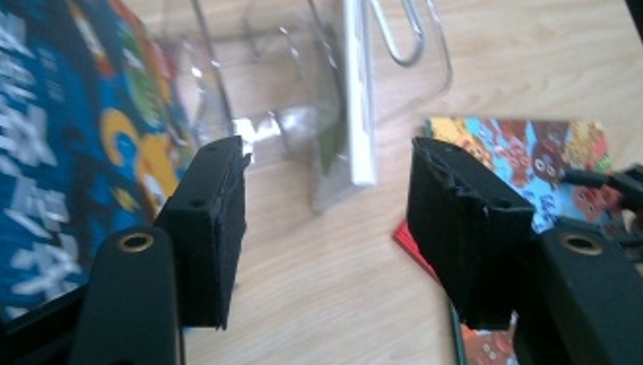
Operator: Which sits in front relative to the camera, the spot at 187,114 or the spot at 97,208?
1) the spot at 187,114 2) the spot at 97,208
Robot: 2)
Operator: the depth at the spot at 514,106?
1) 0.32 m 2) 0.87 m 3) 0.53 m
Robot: 3)
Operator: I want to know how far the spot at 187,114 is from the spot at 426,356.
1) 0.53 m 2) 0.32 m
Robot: 2)
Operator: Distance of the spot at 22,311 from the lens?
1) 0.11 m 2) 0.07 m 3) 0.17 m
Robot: 1)
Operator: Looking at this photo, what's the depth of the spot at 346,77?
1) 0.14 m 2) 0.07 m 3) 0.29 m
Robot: 3)
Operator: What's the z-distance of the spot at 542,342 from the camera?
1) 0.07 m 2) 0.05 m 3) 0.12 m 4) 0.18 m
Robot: 1)
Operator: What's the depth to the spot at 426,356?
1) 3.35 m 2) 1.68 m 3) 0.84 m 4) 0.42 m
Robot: 4)
